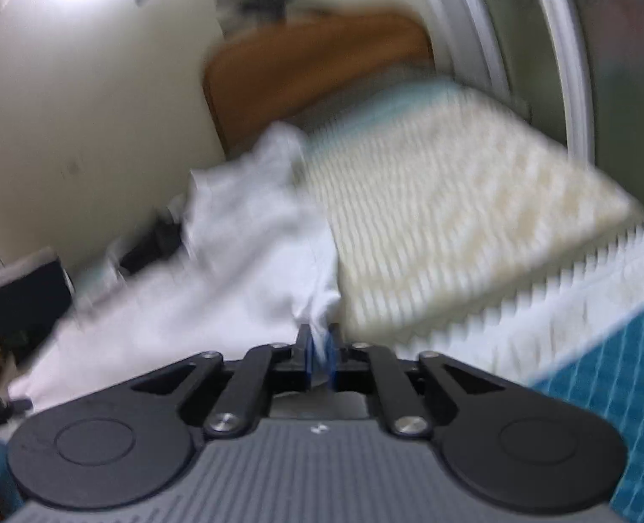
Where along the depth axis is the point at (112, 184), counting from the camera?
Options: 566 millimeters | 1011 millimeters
566 millimeters
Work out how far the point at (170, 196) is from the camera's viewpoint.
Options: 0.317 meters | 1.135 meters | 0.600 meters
0.600 meters
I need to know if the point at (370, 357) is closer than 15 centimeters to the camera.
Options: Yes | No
Yes
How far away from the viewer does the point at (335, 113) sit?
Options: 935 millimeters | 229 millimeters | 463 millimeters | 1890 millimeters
463 millimeters
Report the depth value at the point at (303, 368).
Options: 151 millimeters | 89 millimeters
89 millimeters
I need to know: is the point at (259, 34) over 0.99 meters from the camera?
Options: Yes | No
No
